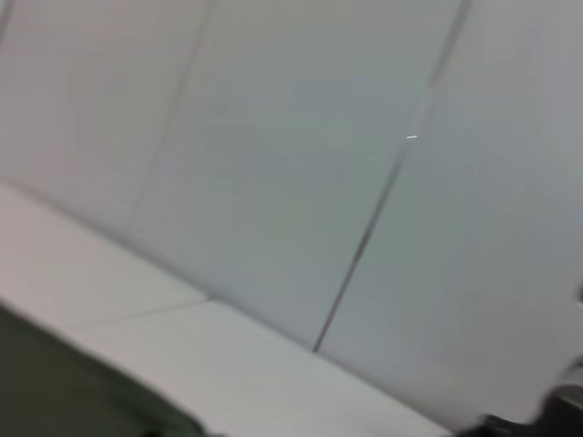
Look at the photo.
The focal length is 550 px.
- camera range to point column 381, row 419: 69.3 cm
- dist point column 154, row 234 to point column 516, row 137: 57.5 cm
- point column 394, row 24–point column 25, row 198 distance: 67.8 cm
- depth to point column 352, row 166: 81.8 cm
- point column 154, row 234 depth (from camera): 93.1 cm
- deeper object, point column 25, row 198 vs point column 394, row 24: point column 25, row 198
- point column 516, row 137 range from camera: 74.5 cm
